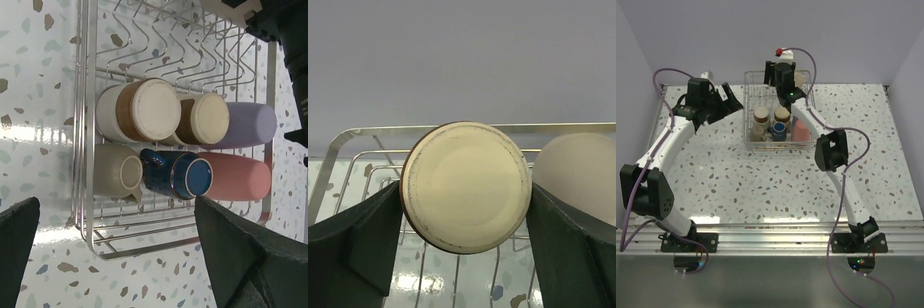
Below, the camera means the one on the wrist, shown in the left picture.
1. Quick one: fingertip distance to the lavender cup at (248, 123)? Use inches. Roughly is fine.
11
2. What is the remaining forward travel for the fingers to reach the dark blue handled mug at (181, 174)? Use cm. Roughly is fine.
12
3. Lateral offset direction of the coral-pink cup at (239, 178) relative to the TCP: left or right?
right
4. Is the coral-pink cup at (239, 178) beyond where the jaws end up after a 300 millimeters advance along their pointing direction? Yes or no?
no
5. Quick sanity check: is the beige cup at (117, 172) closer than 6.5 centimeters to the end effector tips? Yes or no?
no
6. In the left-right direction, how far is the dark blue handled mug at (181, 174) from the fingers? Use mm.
right 69
